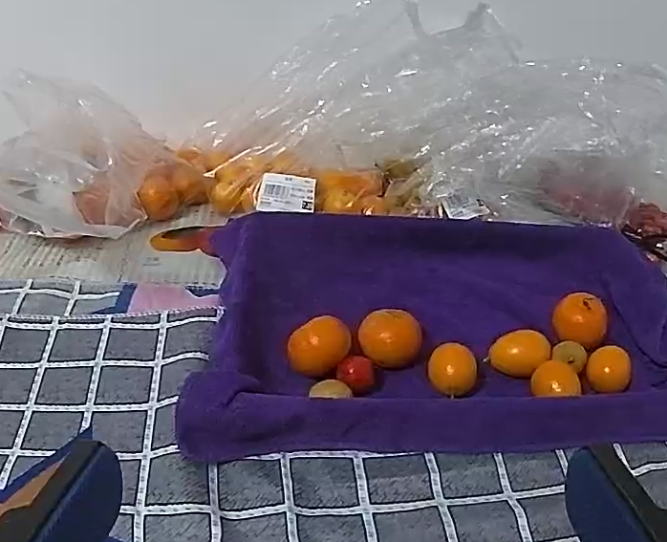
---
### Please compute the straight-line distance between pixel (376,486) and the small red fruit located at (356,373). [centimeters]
7.2 centimetres

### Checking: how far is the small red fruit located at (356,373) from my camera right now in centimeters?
35.4 centimetres

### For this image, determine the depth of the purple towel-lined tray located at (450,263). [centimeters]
48.7 centimetres

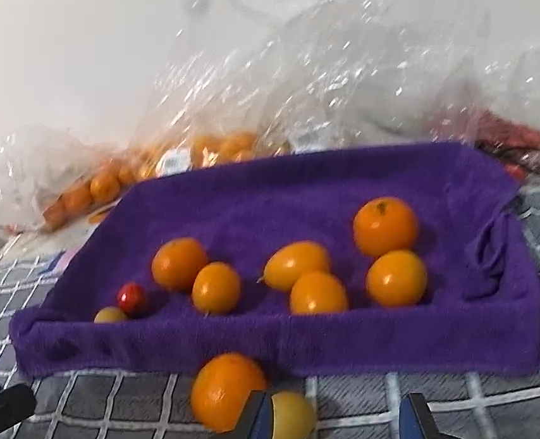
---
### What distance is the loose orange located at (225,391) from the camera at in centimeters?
16.3 centimetres

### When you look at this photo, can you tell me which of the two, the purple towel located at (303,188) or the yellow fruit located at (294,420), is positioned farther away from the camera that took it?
the purple towel

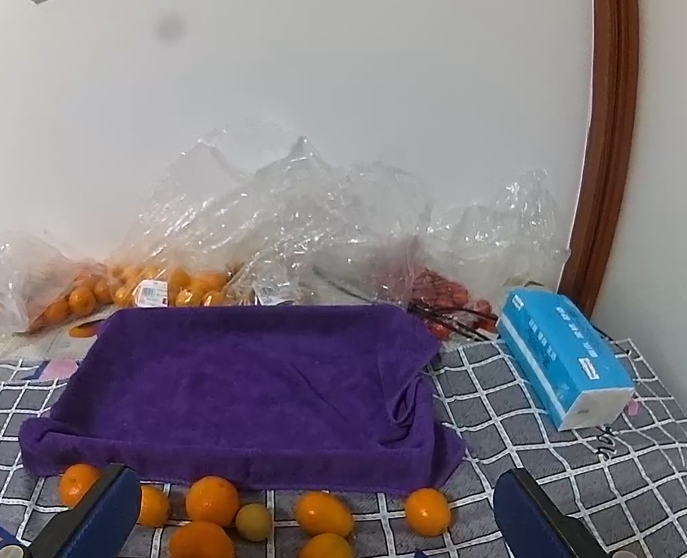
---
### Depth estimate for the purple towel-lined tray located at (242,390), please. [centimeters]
37.6 centimetres

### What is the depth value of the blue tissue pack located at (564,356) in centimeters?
34.0 centimetres

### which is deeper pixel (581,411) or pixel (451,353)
pixel (451,353)

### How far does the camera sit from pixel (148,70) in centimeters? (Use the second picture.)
49.5 centimetres

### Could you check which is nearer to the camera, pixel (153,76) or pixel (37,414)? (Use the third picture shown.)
pixel (37,414)

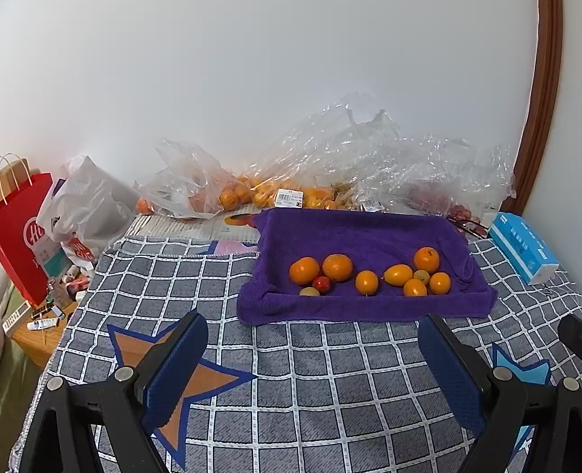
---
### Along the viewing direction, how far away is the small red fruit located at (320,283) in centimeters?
35.5 centimetres

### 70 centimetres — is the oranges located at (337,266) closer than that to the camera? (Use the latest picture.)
yep

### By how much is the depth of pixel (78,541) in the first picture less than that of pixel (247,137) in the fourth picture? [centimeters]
47.8 centimetres

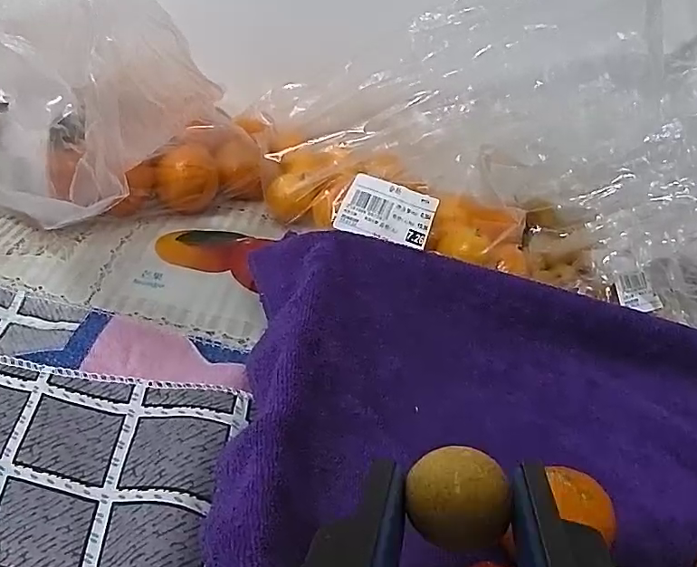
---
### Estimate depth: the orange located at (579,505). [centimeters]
16.0 centimetres

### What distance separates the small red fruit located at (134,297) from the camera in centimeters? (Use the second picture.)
25.6 centimetres

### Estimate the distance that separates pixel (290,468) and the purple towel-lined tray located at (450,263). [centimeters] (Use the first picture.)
24.0 centimetres

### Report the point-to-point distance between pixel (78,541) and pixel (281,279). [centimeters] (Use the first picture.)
35.8 centimetres

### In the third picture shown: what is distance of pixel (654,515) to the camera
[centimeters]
23.5 centimetres

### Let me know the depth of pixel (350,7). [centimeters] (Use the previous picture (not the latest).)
40.4 centimetres

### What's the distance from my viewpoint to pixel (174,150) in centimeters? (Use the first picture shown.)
59.1 centimetres

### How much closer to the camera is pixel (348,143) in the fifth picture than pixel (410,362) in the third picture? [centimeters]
5.5 centimetres

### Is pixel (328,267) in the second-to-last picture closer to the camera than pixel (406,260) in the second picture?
nope

